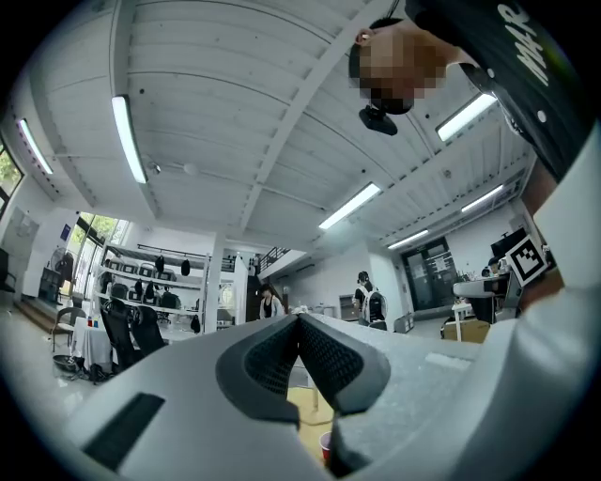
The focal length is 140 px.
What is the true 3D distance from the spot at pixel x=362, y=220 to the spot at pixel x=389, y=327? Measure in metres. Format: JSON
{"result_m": 3.09}
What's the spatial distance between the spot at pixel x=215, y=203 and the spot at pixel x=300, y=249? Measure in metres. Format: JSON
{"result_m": 2.36}
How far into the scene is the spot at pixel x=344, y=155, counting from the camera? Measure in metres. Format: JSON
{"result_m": 1.70}
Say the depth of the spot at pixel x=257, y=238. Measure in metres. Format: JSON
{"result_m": 3.35}
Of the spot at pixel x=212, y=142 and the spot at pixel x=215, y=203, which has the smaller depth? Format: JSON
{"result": "spot at pixel x=212, y=142"}
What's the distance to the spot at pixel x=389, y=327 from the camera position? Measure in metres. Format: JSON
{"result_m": 3.25}
